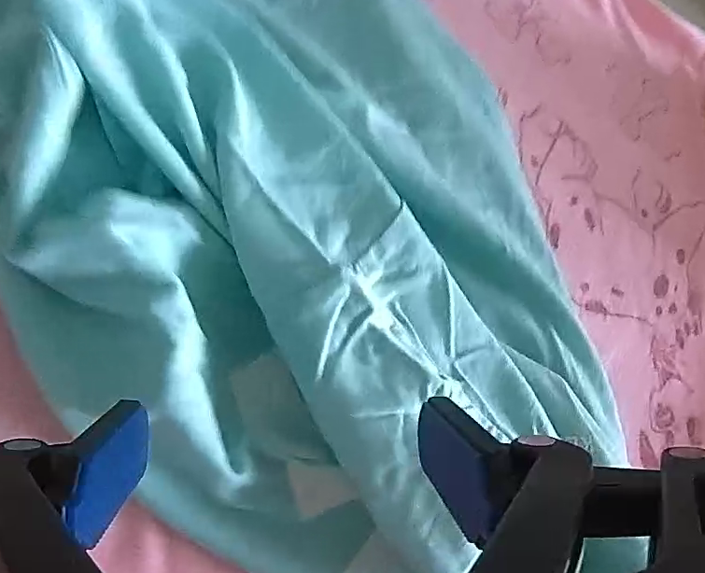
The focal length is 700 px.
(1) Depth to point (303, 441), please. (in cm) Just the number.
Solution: 23.4
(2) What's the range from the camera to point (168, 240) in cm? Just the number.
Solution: 21.1
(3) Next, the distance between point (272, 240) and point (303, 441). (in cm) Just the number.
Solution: 7.0
